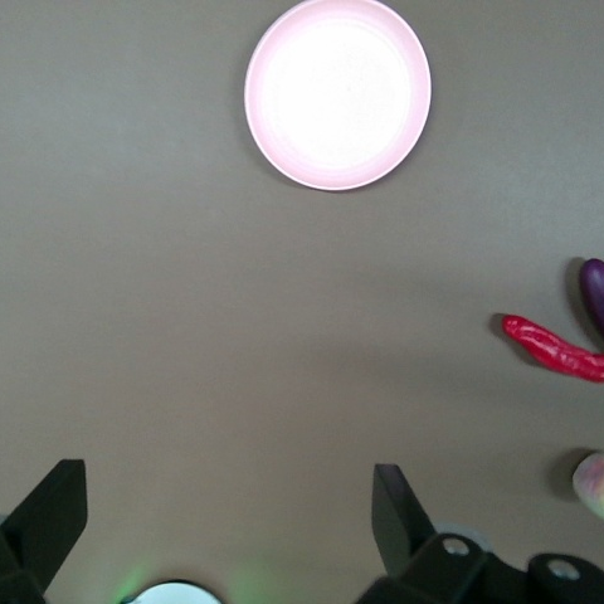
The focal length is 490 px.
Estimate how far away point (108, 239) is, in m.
0.593
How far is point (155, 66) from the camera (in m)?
0.548
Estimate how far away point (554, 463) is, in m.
0.623
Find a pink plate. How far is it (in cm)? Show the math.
Position in the image: (339, 72)
Opposite edges: (246, 95), (429, 95)
Apparent size = 429 - 246 = 183 px
Actual size ~ 19.9 cm
Distance = focal length * actual size / apparent size = 490 * 19.9 / 183 = 53.3 cm
